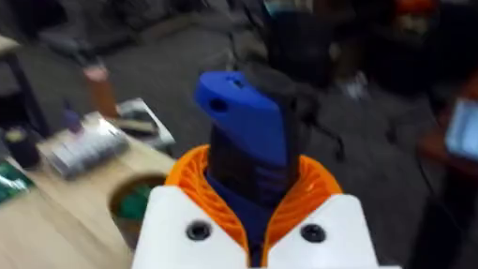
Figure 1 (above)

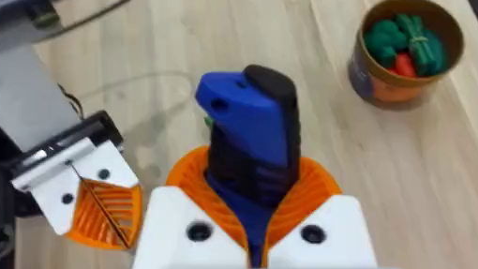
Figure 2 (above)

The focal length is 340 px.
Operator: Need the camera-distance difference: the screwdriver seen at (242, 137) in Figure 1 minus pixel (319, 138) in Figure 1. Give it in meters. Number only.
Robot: -2.39
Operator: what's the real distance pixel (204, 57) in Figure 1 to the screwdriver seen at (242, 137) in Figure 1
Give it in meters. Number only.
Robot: 3.76
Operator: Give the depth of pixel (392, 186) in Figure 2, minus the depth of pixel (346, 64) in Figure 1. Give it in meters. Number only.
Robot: -2.61
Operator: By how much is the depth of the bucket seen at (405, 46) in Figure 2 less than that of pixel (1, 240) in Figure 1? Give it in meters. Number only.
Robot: 0.24
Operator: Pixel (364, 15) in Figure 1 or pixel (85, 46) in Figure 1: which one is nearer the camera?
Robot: pixel (364, 15) in Figure 1
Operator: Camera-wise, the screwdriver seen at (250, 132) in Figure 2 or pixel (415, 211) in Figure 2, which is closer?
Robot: screwdriver seen at (250, 132) in Figure 2
